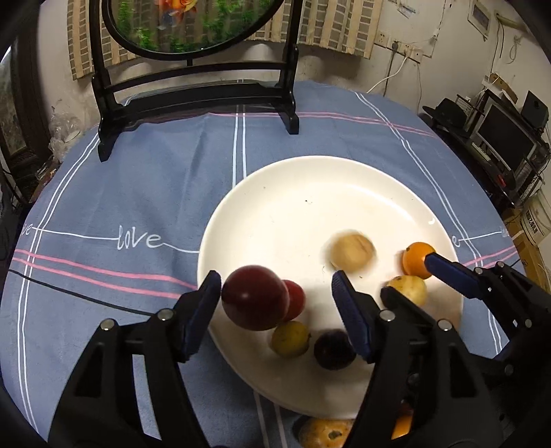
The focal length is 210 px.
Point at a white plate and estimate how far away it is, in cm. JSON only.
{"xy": [310, 193], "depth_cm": 23.0}
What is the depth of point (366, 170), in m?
0.23
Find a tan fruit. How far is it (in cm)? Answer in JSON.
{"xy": [351, 252], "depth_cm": 16.3}
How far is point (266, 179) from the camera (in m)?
0.21
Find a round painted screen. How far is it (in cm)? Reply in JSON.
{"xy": [193, 86], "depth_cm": 30.3}
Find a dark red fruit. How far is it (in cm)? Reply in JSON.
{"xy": [255, 298], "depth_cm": 10.5}
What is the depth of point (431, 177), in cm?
28.7
